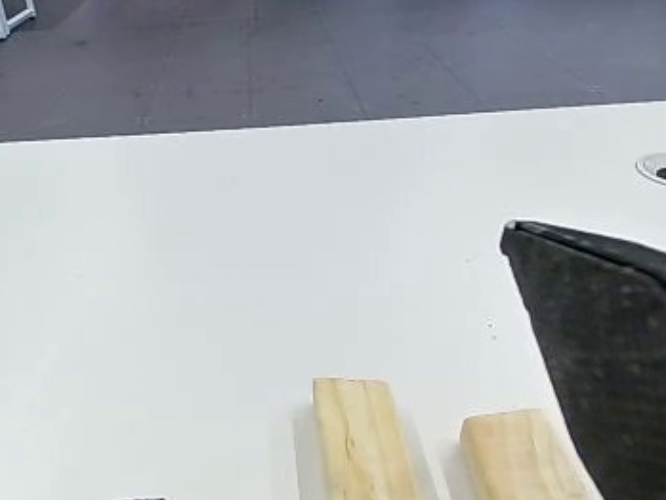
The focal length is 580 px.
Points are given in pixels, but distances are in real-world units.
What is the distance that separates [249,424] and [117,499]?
0.071m

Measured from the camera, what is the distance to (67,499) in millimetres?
260

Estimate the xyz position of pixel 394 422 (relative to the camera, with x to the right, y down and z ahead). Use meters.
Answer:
(0.026, 0.077, 0.275)

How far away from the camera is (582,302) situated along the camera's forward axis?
0.085 m

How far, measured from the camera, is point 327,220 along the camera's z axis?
17.81 inches

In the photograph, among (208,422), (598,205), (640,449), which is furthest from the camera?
(598,205)

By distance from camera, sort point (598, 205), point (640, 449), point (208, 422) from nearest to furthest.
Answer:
point (640, 449), point (208, 422), point (598, 205)

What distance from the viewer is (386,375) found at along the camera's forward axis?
0.330 m

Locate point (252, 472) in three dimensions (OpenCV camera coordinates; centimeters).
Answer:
(-3.8, 10.3, 27.6)

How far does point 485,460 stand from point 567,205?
0.270 meters

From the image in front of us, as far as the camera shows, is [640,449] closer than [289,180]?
Yes

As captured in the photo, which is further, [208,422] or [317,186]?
[317,186]

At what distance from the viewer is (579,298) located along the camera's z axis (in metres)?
0.086

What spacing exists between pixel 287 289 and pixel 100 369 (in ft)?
0.422

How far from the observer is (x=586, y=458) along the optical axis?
8.7cm

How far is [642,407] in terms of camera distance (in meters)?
0.076

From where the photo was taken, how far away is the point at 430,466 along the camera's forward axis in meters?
0.284

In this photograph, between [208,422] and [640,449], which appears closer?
[640,449]

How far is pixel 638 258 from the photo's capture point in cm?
7.7

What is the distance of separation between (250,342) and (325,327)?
0.152 feet

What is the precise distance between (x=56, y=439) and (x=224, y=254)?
0.173 meters

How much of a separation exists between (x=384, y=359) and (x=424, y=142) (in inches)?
10.97

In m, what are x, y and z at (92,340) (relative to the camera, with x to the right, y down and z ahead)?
(-0.149, 0.057, 0.344)
